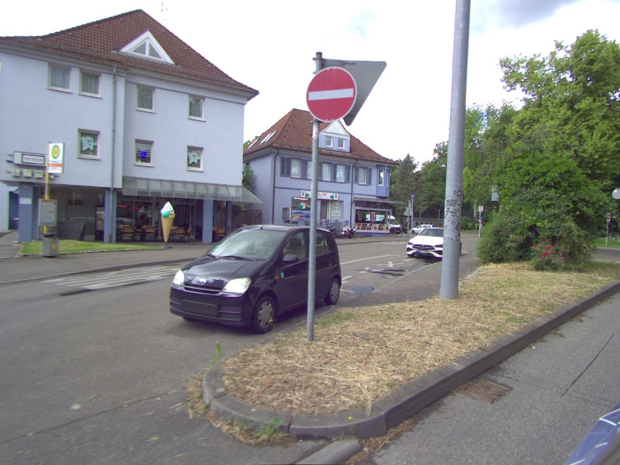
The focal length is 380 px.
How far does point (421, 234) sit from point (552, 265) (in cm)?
783

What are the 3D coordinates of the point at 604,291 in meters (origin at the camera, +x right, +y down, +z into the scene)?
(6.29, 1.22, 8.37)

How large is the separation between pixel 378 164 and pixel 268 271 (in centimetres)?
3431

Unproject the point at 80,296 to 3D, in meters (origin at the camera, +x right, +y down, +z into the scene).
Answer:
(-4.47, 1.20, 7.42)

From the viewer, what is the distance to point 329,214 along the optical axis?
3592 cm

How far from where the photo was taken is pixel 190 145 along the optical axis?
72.4 feet

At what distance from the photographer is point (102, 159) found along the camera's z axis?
19.0 metres

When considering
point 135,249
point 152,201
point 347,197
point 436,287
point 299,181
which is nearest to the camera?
point 436,287

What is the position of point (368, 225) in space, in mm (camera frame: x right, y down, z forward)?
(5693, -627, 37717)

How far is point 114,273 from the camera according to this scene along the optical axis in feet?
35.0

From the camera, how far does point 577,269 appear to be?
36.6 feet

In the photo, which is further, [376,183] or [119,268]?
[376,183]

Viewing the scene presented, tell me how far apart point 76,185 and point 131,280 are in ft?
41.9

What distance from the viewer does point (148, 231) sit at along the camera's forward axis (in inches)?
824

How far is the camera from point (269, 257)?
5615 mm

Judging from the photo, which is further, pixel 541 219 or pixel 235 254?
pixel 541 219

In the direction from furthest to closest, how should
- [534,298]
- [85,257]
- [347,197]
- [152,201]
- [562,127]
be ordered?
[347,197], [152,201], [562,127], [85,257], [534,298]

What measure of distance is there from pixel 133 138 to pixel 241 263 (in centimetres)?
1809

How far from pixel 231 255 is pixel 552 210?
399 inches

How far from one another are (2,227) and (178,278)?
26.0 metres

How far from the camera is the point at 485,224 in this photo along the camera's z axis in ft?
45.8

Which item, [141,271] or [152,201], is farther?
[152,201]

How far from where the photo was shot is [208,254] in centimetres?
602
